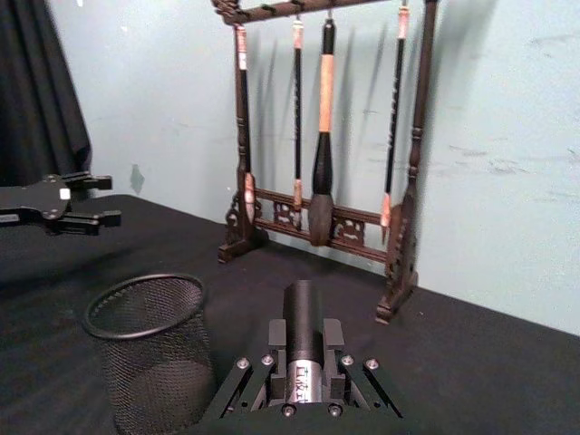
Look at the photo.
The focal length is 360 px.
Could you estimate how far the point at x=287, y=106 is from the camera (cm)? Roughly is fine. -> about 52 centimeters
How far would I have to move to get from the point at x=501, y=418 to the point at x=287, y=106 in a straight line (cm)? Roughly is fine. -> about 43 centimeters
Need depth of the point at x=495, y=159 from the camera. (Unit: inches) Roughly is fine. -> about 15 inches
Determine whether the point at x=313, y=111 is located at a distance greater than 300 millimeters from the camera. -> yes
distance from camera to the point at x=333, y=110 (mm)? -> about 473 millimeters
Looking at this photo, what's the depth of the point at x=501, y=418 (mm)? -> about 274 millimeters
